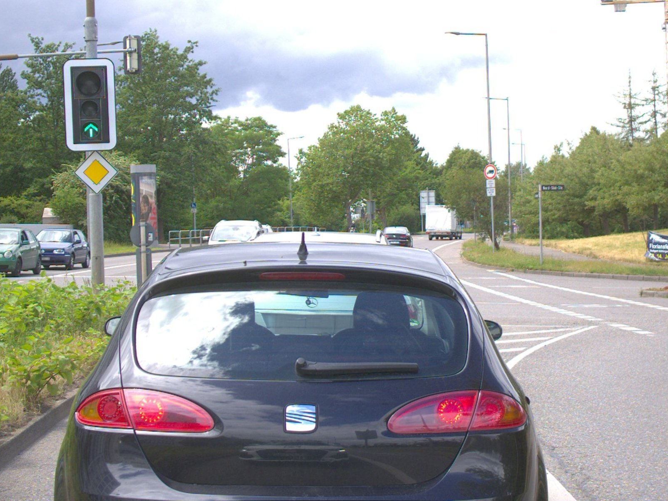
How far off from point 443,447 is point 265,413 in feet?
1.96

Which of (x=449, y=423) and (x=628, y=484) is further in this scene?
(x=628, y=484)

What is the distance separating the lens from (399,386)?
15.2 feet

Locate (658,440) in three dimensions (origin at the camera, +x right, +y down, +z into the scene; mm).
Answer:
(2362, 1375, 10461)

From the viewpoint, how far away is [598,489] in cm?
855

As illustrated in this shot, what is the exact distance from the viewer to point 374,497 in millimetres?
4558

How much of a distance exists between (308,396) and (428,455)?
424 mm

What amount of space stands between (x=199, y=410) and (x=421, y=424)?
0.74 meters

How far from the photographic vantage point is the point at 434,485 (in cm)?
466

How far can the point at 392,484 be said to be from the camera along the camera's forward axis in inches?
186

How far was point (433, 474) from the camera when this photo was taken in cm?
471

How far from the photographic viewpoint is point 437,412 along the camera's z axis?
15.2ft

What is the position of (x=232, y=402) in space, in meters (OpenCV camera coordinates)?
(-0.33, 0.49, 4.67)

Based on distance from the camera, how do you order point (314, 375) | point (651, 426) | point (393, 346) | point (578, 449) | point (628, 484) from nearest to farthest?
point (314, 375), point (393, 346), point (628, 484), point (578, 449), point (651, 426)

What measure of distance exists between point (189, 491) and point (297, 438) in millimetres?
432

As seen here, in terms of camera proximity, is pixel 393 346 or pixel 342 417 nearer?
pixel 342 417

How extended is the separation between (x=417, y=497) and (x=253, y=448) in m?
0.55

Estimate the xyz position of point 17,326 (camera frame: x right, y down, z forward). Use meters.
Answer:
(-3.08, 0.73, 13.87)

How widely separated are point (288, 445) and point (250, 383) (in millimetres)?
586

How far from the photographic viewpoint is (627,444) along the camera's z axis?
1034 cm

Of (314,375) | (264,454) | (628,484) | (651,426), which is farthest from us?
(651,426)

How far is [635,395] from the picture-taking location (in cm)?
1332
